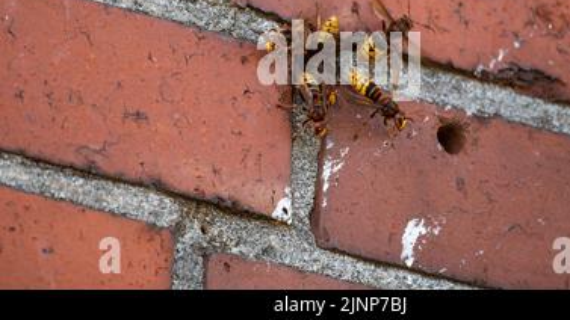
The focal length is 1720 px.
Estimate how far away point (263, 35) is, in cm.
68.9
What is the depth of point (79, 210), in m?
0.676
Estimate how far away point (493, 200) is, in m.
0.715
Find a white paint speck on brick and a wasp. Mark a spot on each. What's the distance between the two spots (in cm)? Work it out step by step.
White paint speck on brick: at (331, 171), depth ~ 69.5 cm
Wasp: at (387, 24), depth ~ 70.2 cm
Difference across the image ~ 6.4 cm
Depth difference = 70.2 - 69.5 = 0.7 cm
Straight-line distance = sqrt(difference across the image**2 + depth difference**2) = sqrt(6.4**2 + 0.7**2) = 6.4 cm
